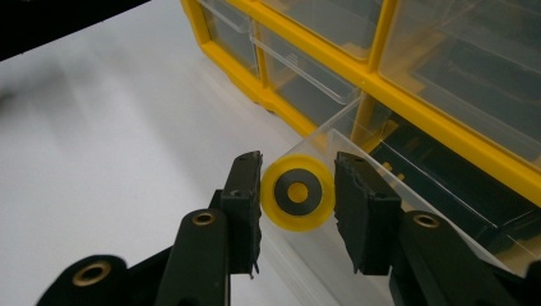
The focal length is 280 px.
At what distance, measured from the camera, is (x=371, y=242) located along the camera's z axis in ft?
0.228

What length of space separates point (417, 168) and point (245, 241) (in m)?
0.214

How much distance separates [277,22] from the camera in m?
0.210

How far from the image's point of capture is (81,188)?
286 millimetres

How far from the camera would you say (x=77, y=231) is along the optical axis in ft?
0.852

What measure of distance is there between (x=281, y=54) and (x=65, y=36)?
17.67 inches

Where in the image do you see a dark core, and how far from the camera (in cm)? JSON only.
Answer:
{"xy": [296, 191], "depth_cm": 9.0}

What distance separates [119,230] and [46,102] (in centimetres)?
23.4

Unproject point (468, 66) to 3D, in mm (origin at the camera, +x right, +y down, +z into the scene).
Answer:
(89, -38, 123)

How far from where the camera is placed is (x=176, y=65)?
0.381 metres

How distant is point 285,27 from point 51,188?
0.286m

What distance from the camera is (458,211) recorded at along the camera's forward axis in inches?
8.51

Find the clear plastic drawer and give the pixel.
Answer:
(334, 260)

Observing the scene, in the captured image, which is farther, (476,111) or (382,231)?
(476,111)

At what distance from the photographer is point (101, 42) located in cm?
42.8

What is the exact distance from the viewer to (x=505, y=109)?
121 mm

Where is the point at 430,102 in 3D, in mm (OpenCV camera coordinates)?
(87, -27, 149)

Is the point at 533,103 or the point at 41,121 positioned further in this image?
the point at 41,121

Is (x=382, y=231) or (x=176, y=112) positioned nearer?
(x=382, y=231)
